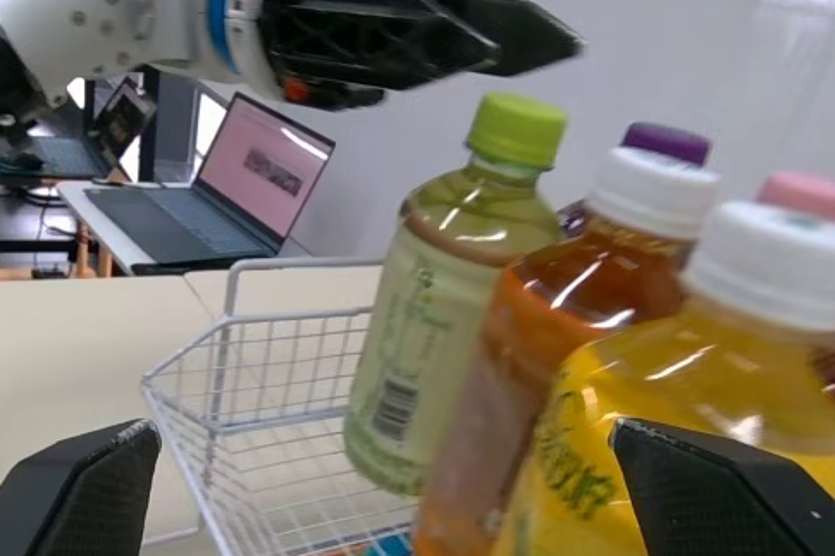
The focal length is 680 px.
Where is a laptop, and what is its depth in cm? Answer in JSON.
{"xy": [264, 164], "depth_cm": 114.1}
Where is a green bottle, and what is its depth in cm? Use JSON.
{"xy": [479, 216], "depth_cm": 23.6}
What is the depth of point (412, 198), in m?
0.254
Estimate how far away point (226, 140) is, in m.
1.211
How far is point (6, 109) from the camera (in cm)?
27.7
